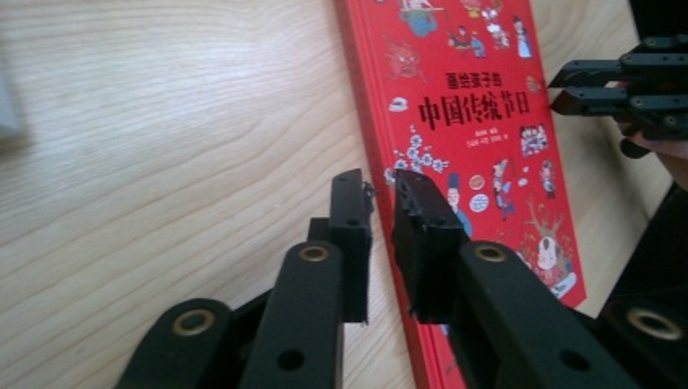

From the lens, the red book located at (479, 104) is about 8.4 in away.
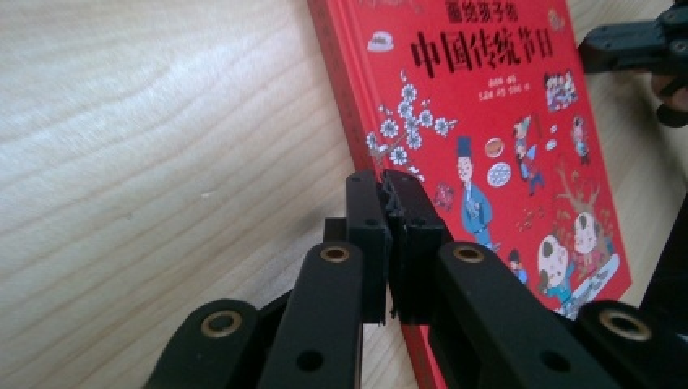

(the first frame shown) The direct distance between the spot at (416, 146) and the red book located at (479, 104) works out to 2.5 in.
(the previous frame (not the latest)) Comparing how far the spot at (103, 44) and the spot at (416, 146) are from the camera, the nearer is the spot at (103, 44).
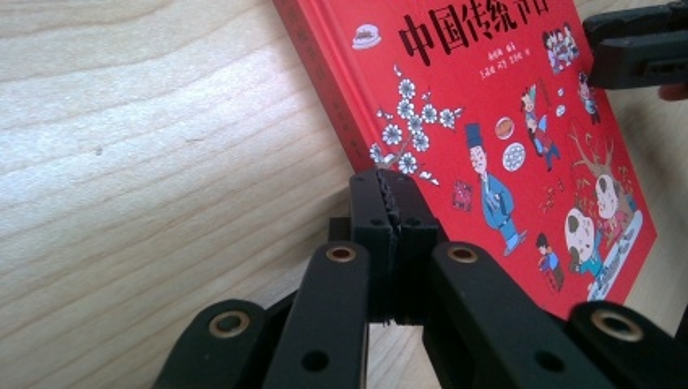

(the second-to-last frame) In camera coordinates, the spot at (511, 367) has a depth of 1.8 in.
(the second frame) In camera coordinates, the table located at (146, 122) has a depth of 3.6 in.
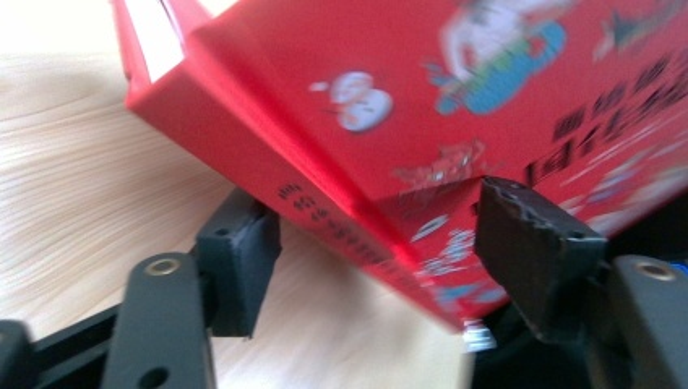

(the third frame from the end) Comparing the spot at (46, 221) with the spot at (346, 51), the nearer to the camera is the spot at (46, 221).
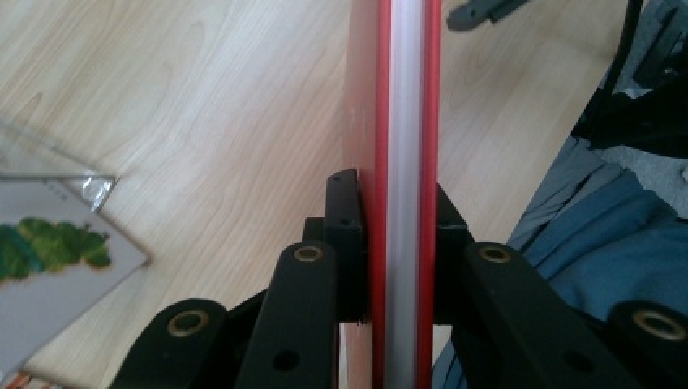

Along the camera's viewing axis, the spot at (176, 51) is 11.3 in out.
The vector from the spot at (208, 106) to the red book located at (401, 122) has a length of 10.3 in.
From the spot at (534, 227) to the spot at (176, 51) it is 15.4 in.
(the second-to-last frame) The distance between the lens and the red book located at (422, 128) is 4.1 in.
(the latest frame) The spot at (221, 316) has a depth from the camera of 2.4 in.
